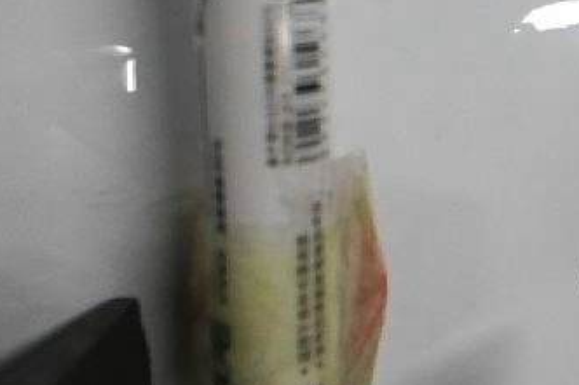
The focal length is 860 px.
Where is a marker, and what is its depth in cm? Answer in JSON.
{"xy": [262, 89], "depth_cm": 9.2}
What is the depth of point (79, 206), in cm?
10.4
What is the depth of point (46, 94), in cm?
10.0
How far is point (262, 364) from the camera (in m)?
0.101
